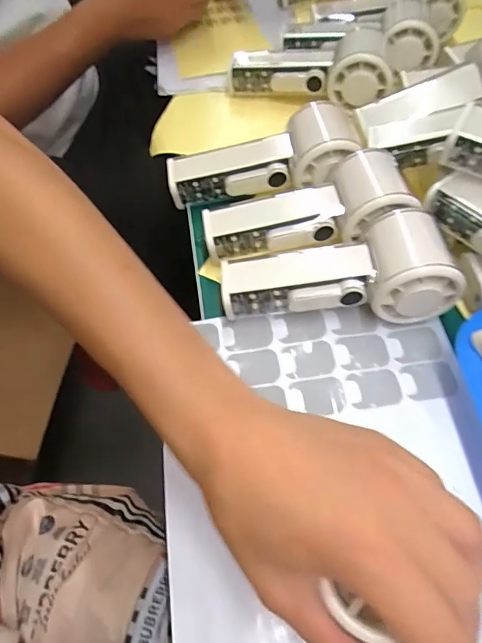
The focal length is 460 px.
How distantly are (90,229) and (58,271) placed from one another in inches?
1.07

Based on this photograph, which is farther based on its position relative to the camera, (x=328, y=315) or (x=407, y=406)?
(x=328, y=315)

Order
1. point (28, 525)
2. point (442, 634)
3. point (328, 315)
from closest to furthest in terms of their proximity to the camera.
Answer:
point (442, 634)
point (328, 315)
point (28, 525)

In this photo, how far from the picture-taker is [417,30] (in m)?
0.42

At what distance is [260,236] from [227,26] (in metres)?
0.34

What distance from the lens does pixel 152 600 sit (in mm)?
305

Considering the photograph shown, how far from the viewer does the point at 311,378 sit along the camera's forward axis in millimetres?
294

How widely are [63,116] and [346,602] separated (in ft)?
1.75

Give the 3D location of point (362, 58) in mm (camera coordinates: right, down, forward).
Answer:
(104, -223, 383)

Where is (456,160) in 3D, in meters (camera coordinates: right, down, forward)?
(0.142, -0.106, 0.296)

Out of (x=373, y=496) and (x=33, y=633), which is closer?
(x=373, y=496)

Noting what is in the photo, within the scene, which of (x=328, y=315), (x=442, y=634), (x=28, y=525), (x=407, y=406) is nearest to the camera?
(x=442, y=634)

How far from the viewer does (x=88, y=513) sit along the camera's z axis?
375 millimetres

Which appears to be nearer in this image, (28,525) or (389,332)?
(389,332)

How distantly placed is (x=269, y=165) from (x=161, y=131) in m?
0.15

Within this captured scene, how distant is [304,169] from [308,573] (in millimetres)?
274

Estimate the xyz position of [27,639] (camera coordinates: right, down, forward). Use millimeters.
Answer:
(-149, 221, 325)

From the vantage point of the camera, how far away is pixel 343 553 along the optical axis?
154 millimetres

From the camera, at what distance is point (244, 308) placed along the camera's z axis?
12.35 inches

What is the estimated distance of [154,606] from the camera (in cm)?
30.3

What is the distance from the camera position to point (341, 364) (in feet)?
0.98

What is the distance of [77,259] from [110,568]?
0.23 metres

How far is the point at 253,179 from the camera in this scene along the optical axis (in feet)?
1.17
